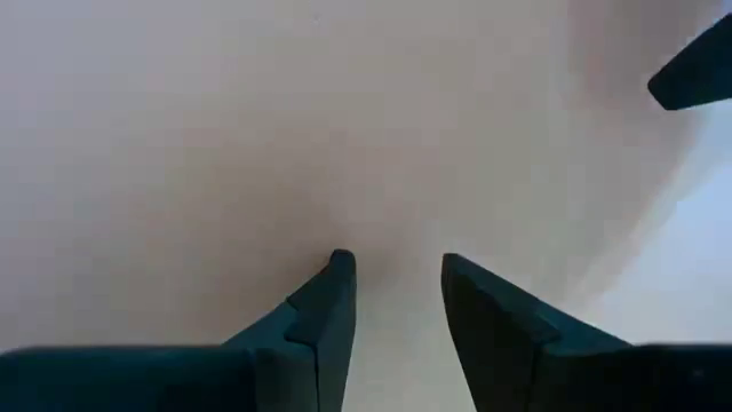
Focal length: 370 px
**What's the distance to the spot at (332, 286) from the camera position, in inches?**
3.2

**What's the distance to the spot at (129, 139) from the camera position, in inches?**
3.3

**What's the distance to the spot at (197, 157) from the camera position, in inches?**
3.5

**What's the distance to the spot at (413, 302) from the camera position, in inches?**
4.6

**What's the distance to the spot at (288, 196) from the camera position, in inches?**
3.8

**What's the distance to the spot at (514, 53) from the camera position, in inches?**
4.5

